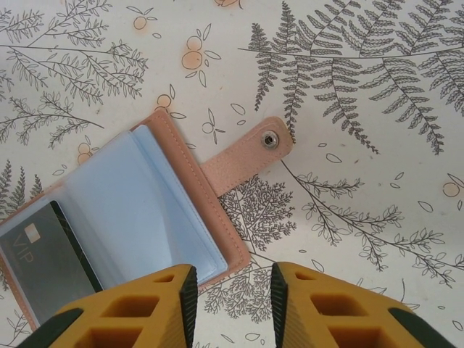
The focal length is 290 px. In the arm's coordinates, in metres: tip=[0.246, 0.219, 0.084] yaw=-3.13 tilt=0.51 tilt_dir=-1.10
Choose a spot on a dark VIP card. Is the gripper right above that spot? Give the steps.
Dark VIP card: pixel (52, 270)
Where the gripper would land: (264, 232)
Error right in the image: about -0.134 m
Error up in the image: about -0.028 m
Image right, in the arm's axes = (cos(yaw), sin(yaw)) = (cos(-3.13), sin(-3.13)) = (-1.000, -0.012)
Image up, in the arm's axes = (-sin(yaw), cos(yaw)) = (0.012, -1.000)
Move = error right * image right + error up * image up = -0.134 * (-1.000, -0.012) + (-0.028) * (0.012, -1.000) = (0.134, 0.030) m
New position = tip + move = (0.246, 0.219) + (0.134, 0.030) = (0.380, 0.249) m
Length of the move = sqrt(0.134^2 + 0.030^2) = 0.137 m
Lined up (within 0.02 m)? 0.137 >= 0.02, so no
